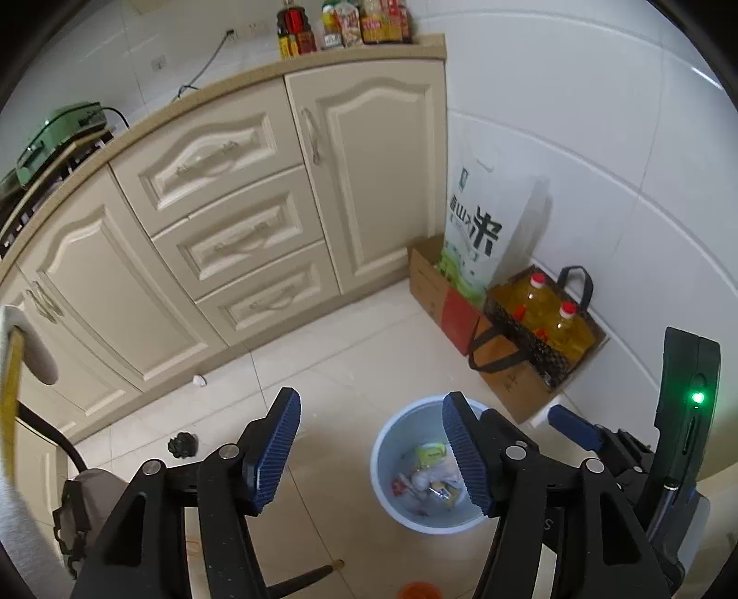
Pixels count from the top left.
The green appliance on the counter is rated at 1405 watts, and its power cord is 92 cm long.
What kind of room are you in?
A kitchen.
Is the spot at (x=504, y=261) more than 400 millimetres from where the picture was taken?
yes
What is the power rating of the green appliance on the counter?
The green appliance is rated at 1405 watts.
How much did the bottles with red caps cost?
Can't tell from the photo.
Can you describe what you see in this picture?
A gripper is held over a tiled kitchen floor, with a light blue bin holding some rubbish, cream cabinets behind, and a white sack and red-capped bottles of yellow liquid by the wall.
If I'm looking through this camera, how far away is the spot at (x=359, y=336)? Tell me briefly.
Roughly 886 millimetres.
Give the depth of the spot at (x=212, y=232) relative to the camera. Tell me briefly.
Approximately 552 millimetres.
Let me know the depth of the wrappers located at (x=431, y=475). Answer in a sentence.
It's about 561 millimetres away.
